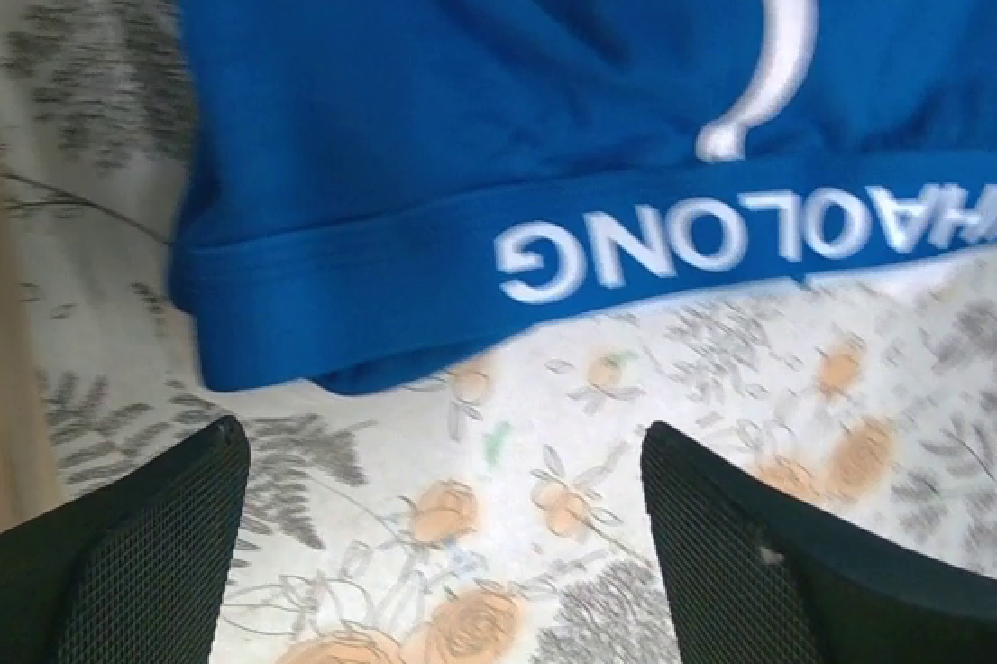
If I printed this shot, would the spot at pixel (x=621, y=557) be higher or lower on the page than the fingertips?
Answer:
lower
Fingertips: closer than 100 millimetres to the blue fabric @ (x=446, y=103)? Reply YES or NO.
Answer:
YES
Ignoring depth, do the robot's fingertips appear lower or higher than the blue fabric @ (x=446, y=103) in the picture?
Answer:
lower
